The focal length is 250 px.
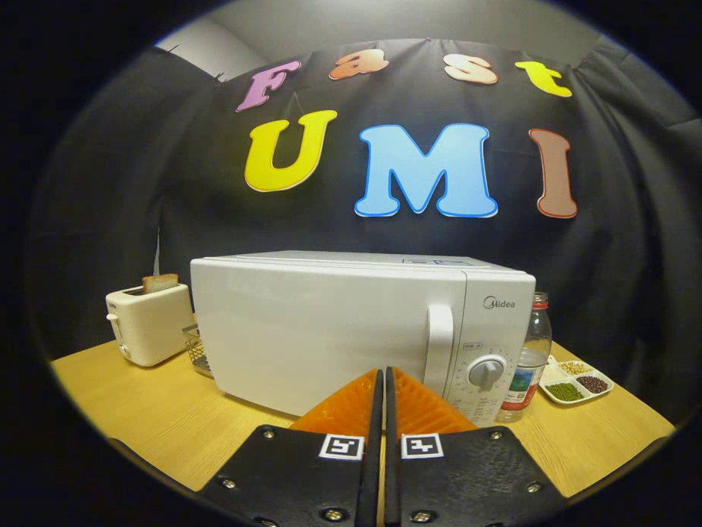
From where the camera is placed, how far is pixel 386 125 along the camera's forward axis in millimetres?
572

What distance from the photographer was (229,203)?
28.28 inches

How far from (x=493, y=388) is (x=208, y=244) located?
0.87 meters

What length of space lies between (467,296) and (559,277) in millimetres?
510

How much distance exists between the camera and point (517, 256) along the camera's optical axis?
0.50 m

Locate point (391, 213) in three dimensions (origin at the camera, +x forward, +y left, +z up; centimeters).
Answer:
(57.5, -9.5, 13.8)

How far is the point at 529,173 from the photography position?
0.47 metres

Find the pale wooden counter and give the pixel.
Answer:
(148, 421)

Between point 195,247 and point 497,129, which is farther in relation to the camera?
point 195,247

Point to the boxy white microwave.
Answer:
(352, 323)

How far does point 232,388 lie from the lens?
11.24 inches

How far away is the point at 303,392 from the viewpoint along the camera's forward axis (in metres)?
0.25

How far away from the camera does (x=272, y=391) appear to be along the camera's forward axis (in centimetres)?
26.1

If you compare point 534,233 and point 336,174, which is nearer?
point 534,233

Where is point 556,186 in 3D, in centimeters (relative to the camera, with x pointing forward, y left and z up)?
(44.9, -51.7, 24.3)

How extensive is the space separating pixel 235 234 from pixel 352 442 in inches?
30.23

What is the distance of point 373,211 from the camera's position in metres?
0.59

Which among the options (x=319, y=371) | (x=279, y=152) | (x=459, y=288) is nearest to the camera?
(x=459, y=288)

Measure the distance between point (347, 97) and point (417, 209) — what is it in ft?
1.62
